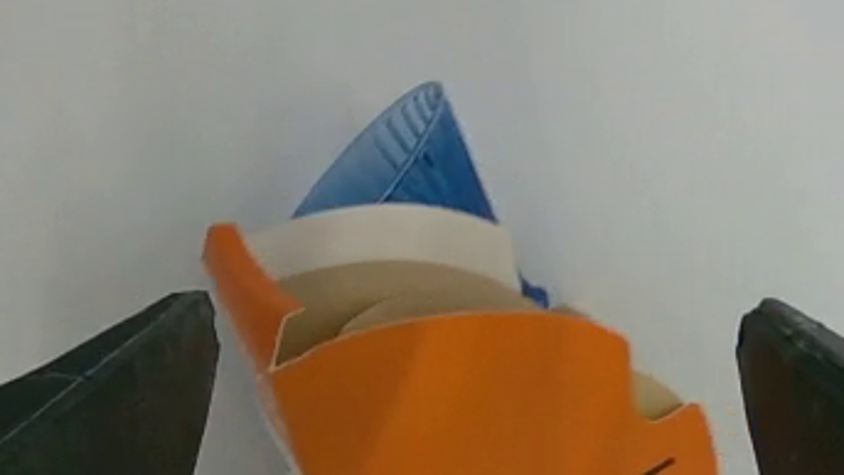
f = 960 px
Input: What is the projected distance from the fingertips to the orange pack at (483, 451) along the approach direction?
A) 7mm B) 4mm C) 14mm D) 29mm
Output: D
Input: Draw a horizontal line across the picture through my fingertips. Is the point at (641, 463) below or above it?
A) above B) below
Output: B
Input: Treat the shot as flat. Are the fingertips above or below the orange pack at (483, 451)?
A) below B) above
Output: B
